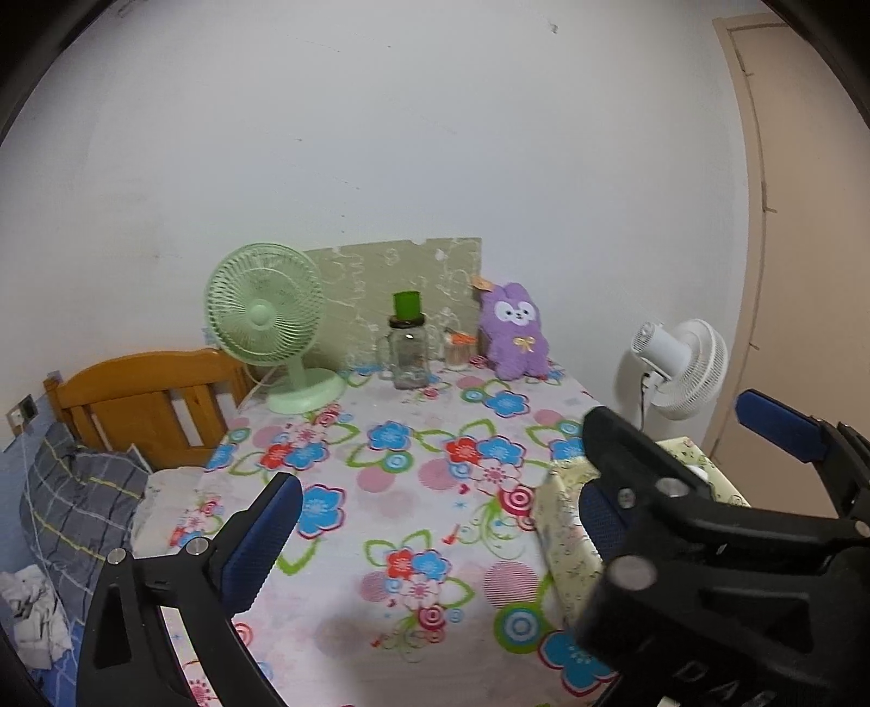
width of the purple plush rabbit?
4.7 inches
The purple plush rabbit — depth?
27.4 inches
